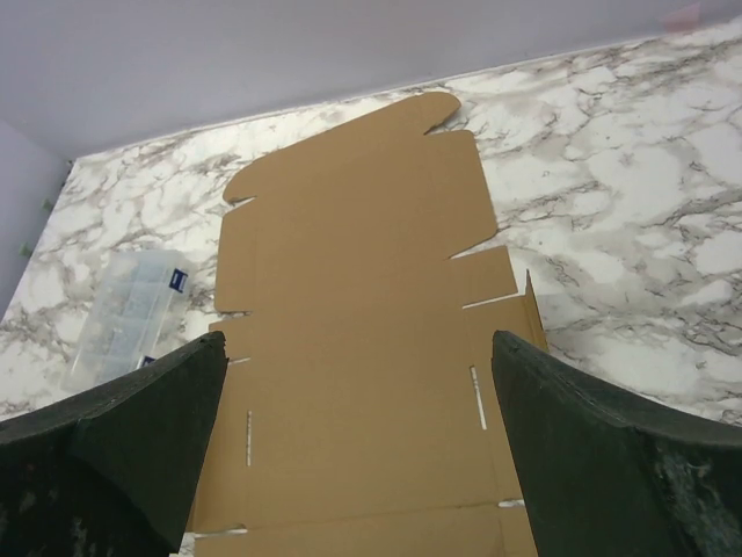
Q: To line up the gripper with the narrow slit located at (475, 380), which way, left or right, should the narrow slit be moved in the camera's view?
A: Left
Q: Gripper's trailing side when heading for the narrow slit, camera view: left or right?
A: Left
